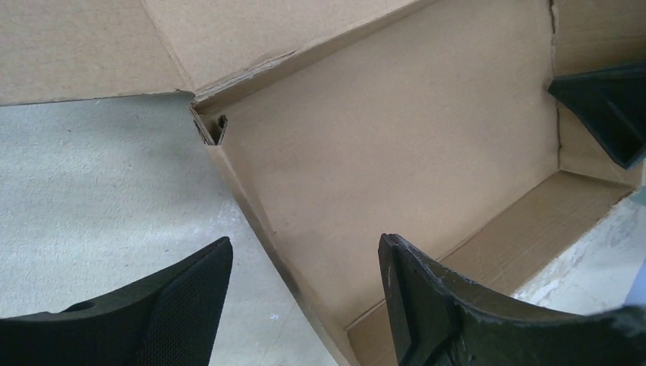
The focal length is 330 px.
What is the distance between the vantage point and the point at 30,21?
7.9 centimetres

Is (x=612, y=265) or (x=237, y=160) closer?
(x=237, y=160)

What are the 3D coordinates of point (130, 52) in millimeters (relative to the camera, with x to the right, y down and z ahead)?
(-57, -38, 93)

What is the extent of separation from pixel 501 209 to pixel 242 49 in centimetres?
25.3

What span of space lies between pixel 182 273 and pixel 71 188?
91 millimetres

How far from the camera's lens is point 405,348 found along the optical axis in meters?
0.119

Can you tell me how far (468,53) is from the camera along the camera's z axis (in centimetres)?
21.6

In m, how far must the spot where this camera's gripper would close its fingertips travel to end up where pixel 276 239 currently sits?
0.054

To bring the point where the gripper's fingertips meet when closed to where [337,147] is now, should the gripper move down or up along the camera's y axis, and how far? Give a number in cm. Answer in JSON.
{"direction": "up", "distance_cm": 4.7}

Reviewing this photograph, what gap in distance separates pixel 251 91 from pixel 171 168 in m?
0.056

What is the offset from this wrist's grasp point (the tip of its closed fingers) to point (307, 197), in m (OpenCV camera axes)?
(-0.004, -0.017, 0.048)

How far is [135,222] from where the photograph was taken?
162 millimetres

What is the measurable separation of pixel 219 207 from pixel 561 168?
288 mm

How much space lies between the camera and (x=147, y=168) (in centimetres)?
15.7

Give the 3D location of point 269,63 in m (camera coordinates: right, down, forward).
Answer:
(-0.020, -0.042, 0.111)

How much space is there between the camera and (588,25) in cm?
22.4

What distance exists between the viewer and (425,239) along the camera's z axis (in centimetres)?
25.0

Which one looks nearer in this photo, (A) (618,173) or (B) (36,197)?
(B) (36,197)

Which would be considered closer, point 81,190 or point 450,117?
point 81,190

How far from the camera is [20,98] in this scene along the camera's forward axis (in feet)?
0.253

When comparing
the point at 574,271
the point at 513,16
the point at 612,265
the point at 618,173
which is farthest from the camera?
the point at 612,265

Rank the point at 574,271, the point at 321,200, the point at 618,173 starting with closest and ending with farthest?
the point at 321,200, the point at 618,173, the point at 574,271

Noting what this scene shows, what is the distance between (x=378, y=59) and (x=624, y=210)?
1.277ft

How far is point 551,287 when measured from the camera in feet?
1.184

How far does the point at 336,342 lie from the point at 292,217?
0.238 ft

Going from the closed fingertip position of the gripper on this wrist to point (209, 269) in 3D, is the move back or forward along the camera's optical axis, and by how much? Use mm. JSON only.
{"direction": "back", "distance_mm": 32}

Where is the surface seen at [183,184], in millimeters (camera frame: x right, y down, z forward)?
(-74, 0, 166)
